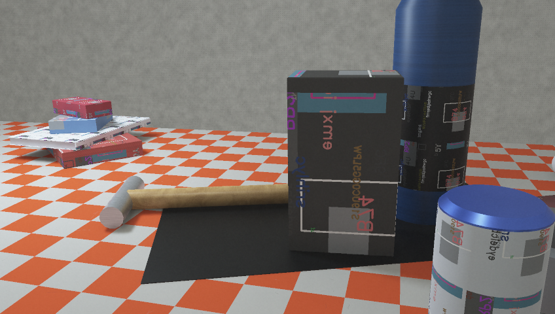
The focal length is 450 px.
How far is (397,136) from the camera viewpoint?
40.8cm

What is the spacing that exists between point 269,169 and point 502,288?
0.526 m

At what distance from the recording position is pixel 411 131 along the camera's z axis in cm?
49.1

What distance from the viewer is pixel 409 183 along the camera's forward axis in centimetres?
50.6

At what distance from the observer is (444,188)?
1.633 ft

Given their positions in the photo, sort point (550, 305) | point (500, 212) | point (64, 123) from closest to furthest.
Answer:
point (500, 212) < point (550, 305) < point (64, 123)

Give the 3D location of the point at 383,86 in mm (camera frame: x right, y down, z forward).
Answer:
(93, -62, 398)

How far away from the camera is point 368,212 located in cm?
43.2

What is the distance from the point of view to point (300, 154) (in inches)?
16.81

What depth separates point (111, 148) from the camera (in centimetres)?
77.7

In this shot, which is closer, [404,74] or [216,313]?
[216,313]

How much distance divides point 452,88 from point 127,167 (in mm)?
514

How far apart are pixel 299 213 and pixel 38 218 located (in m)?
0.329

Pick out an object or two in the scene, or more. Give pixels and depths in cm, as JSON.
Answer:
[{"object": "book", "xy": [78, 139], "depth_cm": 76.2}, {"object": "hammer", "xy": [186, 198], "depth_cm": 55.6}, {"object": "box", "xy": [343, 160], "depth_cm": 42.2}]

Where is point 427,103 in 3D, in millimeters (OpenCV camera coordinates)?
(157, -56, 474)

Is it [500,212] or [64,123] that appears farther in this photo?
[64,123]

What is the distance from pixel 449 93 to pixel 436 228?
0.889 ft

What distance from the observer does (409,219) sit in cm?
51.7
